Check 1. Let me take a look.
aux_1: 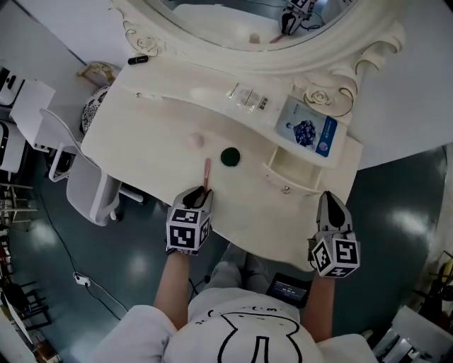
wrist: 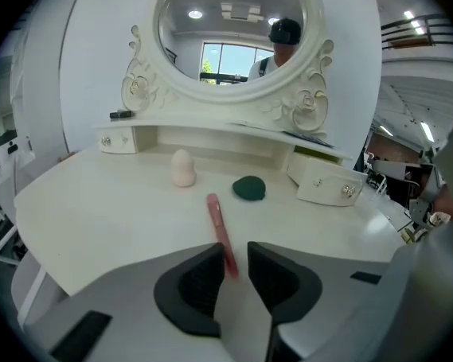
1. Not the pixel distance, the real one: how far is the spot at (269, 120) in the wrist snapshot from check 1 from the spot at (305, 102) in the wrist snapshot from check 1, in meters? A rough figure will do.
0.11 metres
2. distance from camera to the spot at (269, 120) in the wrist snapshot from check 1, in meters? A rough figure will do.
0.31 metres
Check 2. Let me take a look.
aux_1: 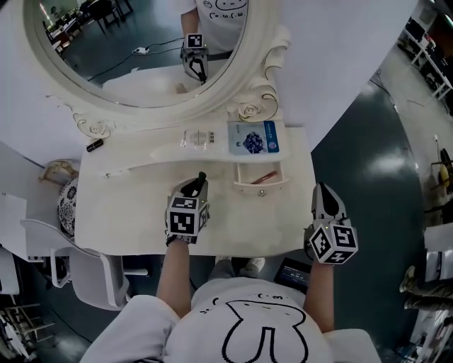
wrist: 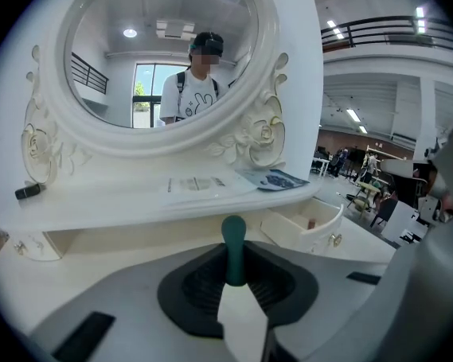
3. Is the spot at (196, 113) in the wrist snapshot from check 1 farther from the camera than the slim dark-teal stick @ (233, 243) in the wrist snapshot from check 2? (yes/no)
yes
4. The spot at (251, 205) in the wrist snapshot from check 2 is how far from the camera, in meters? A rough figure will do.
0.17 metres
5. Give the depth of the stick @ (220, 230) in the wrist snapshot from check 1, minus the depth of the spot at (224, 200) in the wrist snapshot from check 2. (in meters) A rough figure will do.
-0.04 metres
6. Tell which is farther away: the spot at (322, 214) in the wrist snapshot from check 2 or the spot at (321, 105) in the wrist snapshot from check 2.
the spot at (321, 105) in the wrist snapshot from check 2
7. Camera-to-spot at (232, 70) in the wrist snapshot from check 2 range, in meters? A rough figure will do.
0.20 metres
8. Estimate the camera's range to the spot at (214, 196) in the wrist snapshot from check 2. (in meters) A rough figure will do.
0.17 metres
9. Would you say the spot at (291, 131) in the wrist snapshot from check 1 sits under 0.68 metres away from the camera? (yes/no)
yes
